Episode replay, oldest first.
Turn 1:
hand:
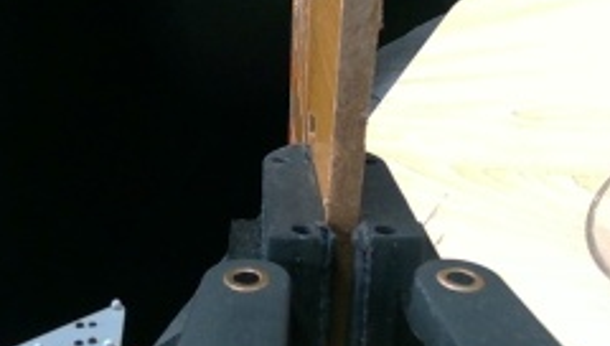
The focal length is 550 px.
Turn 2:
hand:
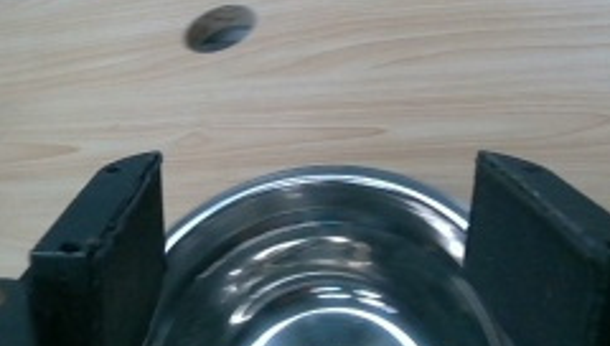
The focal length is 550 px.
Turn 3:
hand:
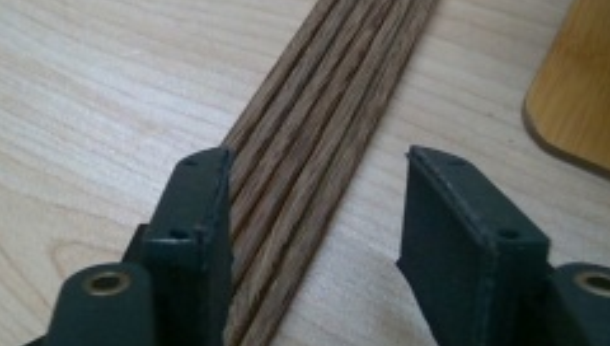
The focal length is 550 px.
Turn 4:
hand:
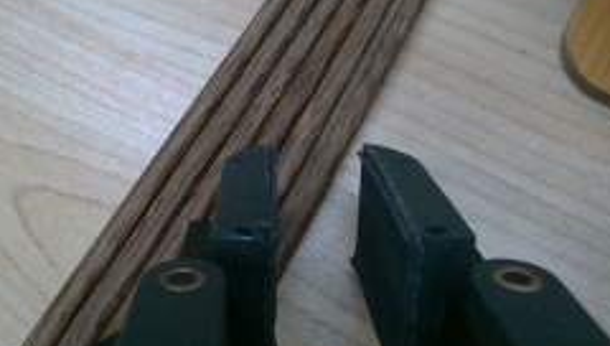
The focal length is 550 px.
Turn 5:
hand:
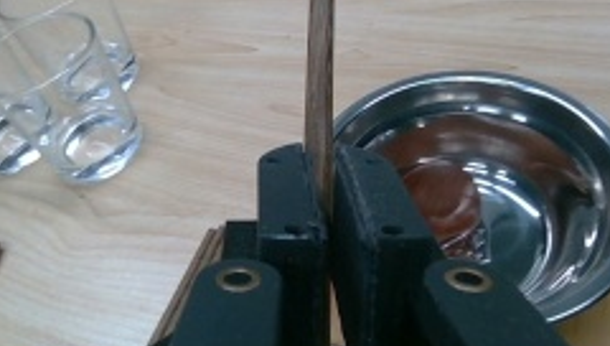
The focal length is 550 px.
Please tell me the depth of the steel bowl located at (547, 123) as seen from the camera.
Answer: Around 26.1 cm.
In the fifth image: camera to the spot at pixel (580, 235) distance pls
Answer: Around 23.8 cm.
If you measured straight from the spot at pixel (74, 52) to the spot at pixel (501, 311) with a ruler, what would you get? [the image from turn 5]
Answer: Around 33.6 cm.
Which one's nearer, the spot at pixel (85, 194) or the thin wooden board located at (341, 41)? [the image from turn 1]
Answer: The thin wooden board located at (341, 41).
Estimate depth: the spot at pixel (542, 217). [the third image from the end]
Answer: Around 14.0 cm.
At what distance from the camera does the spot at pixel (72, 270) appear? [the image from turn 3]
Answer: Around 14.0 cm.
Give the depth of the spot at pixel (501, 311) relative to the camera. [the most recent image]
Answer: Around 6.5 cm.
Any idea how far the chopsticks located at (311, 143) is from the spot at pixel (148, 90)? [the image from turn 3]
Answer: Around 5.4 cm.
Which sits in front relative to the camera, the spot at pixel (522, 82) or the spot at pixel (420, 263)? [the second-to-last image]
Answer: The spot at pixel (420, 263).
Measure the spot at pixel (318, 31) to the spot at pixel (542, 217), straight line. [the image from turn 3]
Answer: Around 7.9 cm.
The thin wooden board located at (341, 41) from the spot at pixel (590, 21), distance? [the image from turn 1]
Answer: Around 42.0 cm.
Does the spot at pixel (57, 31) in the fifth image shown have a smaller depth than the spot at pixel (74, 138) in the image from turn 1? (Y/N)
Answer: Y.
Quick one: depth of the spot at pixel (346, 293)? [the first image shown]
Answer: Around 8.6 cm.
